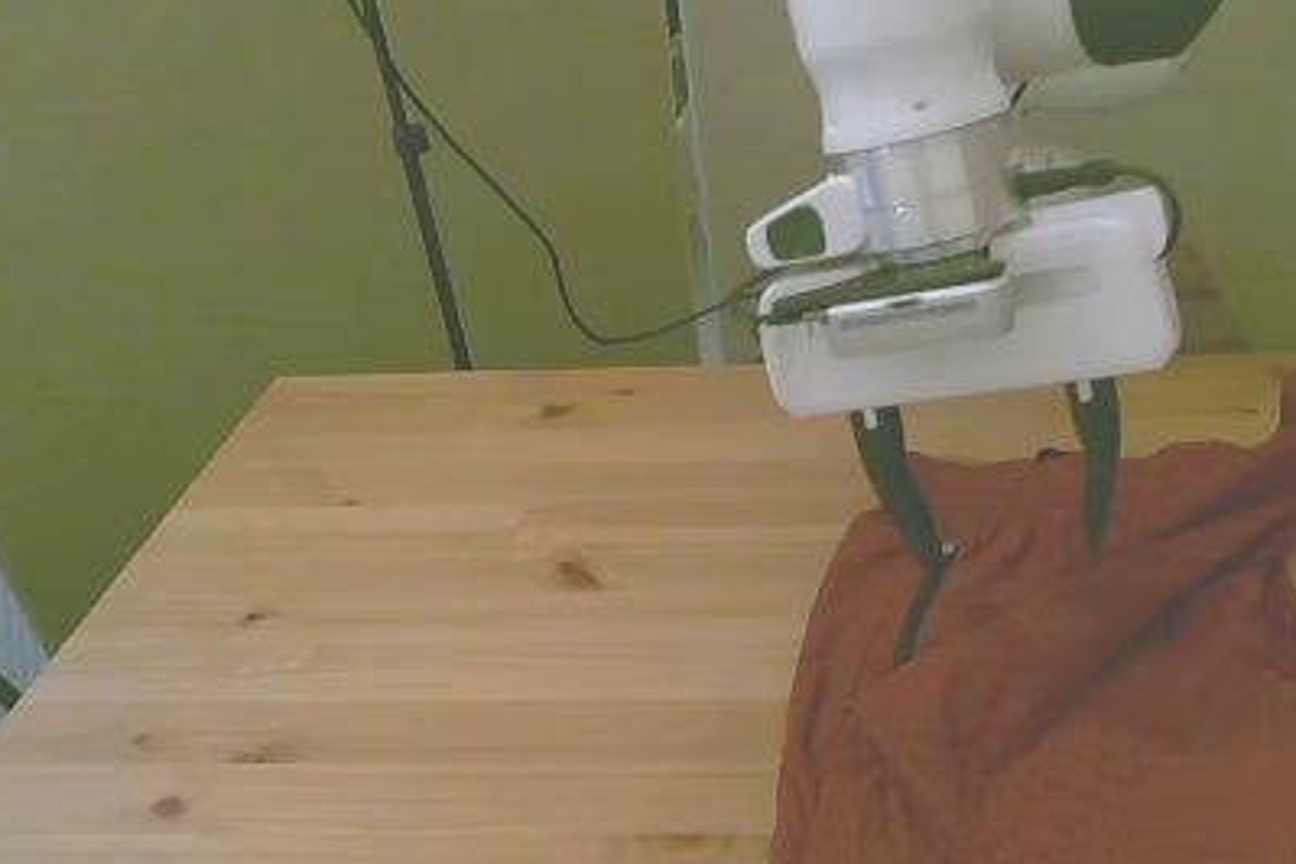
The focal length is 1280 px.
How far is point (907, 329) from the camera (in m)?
0.61
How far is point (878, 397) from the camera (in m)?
0.64
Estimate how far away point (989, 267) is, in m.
0.59
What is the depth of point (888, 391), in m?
0.63
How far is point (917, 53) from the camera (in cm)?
54.0
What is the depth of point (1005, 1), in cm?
58.9
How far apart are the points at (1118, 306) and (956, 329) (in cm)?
7.6
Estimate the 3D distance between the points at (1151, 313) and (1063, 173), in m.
0.07
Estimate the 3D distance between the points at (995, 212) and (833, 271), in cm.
8.2
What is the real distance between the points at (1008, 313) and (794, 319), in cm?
10.7
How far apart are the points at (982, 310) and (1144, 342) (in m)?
0.07
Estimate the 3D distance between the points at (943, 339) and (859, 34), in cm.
14.6
